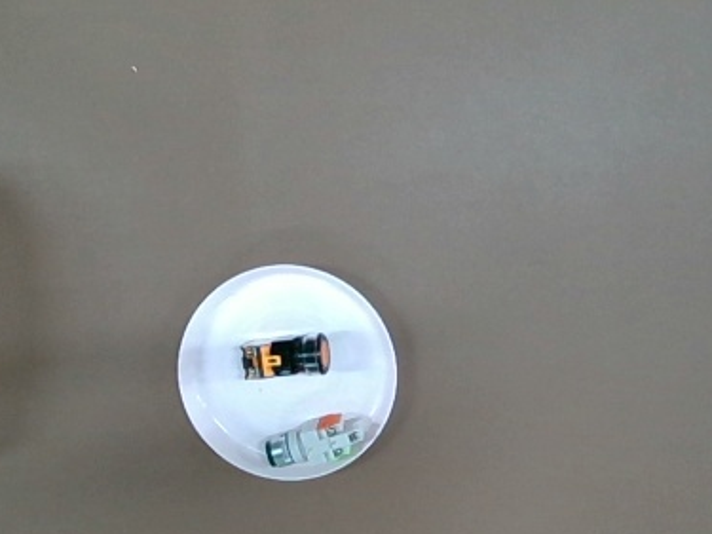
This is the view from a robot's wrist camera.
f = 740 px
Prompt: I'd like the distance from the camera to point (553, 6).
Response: That's 59.6 cm.

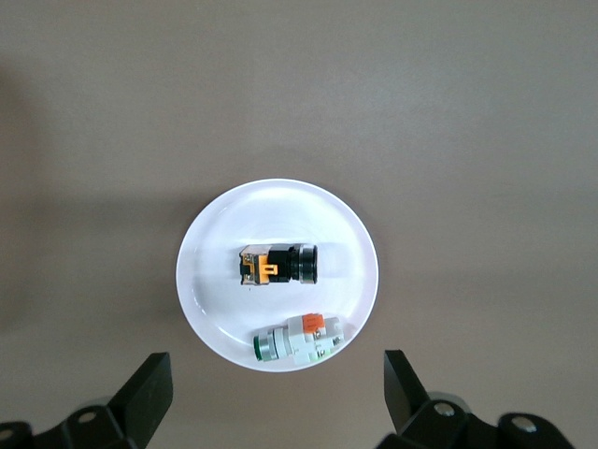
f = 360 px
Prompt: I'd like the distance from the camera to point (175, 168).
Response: That's 32.7 cm.

